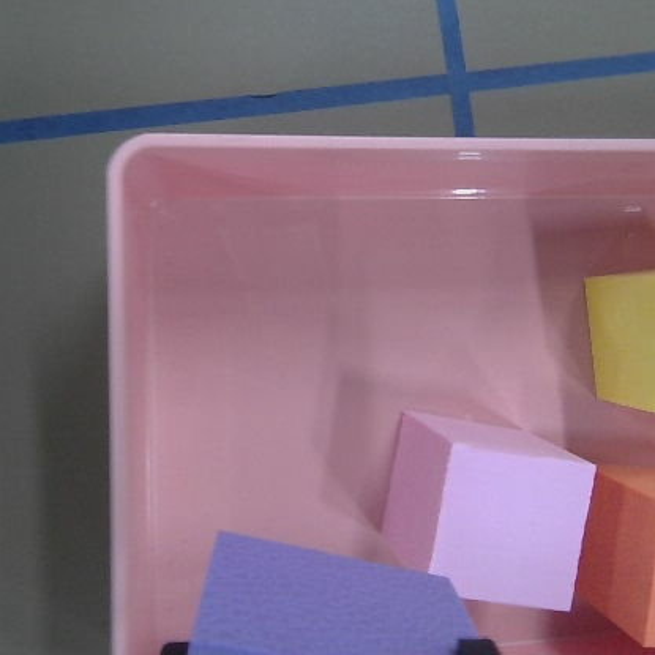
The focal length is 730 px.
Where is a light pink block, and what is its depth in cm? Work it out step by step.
Pixel: (488, 501)
Opposite edges: (388, 495), (583, 531)
Size in the image = √((583 − 388)² + (531 − 495)²) = 198 px
Real size ≈ 8.3 cm
Depth = focal length × real size / size in the image = 730 × 8.3 / 198 = 30.6 cm
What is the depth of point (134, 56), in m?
0.33
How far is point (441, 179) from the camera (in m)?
0.31
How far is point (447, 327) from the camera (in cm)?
34.4
